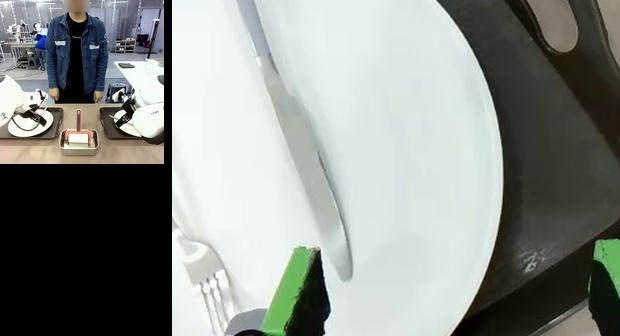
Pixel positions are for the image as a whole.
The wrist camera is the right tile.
(1) Tell me which of the point at (233, 198) and the point at (466, 189) is more distant from the lens.
Solution: The point at (233, 198)
(2) how far away is the dark tray at (585, 157) from the camera in this shot
[inches] A rough figure will do.
Solution: 9 in
(3) Estimate how far from the lens the point at (320, 148) is. [inches] A rough figure will do.
Solution: 10 in
